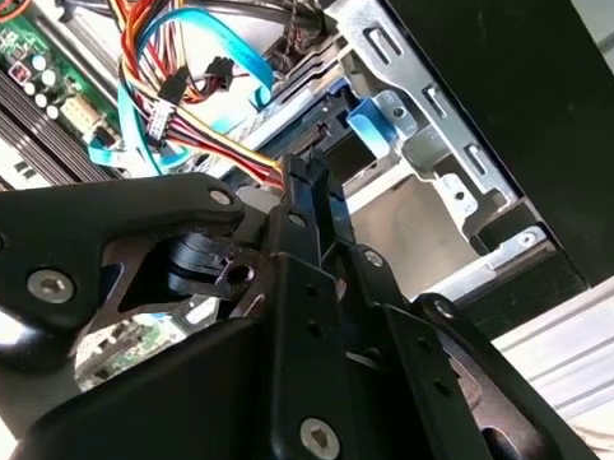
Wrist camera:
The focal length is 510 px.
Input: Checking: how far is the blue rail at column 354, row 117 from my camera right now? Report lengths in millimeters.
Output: ~155 millimeters
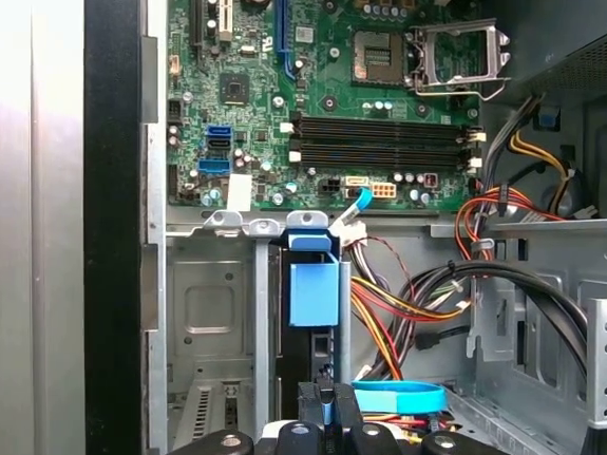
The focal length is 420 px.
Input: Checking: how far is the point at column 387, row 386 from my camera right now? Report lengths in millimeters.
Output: ~225 millimeters
